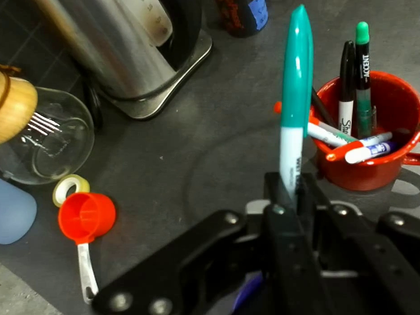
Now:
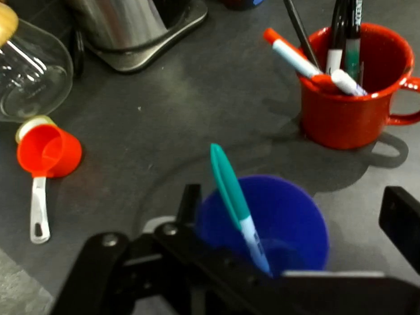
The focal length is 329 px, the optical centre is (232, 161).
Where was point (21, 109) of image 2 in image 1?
[54, 172]
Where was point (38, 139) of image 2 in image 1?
[75, 206]
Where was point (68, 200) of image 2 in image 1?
[110, 257]
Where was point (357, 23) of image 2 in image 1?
[366, 75]
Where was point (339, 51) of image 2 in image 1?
[350, 102]
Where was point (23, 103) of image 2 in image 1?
[54, 163]
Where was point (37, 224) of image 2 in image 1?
[87, 287]
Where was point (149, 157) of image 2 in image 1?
[178, 209]
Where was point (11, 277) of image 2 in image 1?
hidden
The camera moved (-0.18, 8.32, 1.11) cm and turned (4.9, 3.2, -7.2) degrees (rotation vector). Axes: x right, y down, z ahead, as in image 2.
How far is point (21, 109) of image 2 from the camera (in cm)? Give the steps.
Same point in image 1: (54, 172)
Lens distortion: small
With the camera's turn undone = (54, 172) rotated by (-4.9, -3.2, 7.2) degrees = (27, 177)
Shift in y = 177 - 109 = 68 px
Pixels from centre = 177 - 161 = 16 px
Depth = (focal length * move down - pixels from centre * move ahead) / shift = (329 * 8.32 - 16 * 1.11) / 68 = (2737.28 - 17.76) / 68 = 2719.52 / 68 = 40.0 cm
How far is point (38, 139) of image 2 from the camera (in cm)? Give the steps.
Same point in image 1: (75, 206)
Lens distortion: small
With the camera's turn undone = (75, 206) rotated by (-4.9, -3.2, 7.2) degrees = (43, 215)
Shift in y = 215 - 139 = 76 px
Pixels from centre = 215 - 161 = 54 px
Depth = (focal length * move down - pixels from centre * move ahead) / shift = (329 * 8.32 - 54 * 1.11) / 76 = (2737.28 - 59.94) / 76 = 2677.34 / 76 = 35.2 cm
